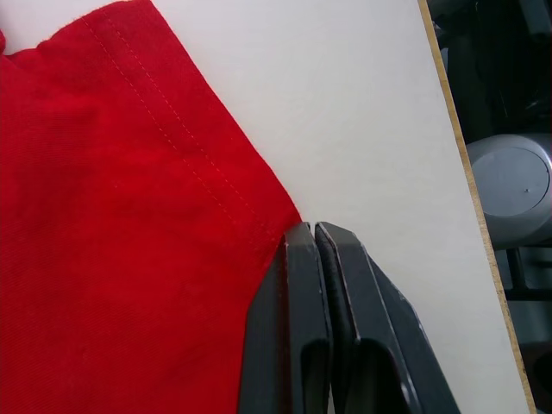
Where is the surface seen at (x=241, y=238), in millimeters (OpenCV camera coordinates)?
(-10, 9, 98)

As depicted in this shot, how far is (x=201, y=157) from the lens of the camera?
105 mm

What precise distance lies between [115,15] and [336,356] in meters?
0.115

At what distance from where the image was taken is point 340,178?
0.358ft

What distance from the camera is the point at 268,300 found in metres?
0.066

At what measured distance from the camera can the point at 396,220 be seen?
0.108 metres

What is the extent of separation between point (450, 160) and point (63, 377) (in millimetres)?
131

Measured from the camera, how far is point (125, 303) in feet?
0.307

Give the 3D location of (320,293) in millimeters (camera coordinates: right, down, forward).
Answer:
(8, 17, 64)

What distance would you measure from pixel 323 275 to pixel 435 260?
5.4 centimetres

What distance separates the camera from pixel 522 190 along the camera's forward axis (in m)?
0.271

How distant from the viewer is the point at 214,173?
0.104 meters

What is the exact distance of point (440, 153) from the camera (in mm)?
113

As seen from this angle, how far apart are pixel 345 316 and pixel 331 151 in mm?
63

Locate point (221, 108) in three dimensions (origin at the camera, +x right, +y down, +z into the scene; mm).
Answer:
(-17, -31, 107)

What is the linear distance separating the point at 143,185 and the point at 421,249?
8.8 cm

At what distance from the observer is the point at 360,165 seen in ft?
0.365

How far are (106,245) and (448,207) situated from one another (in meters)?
0.107
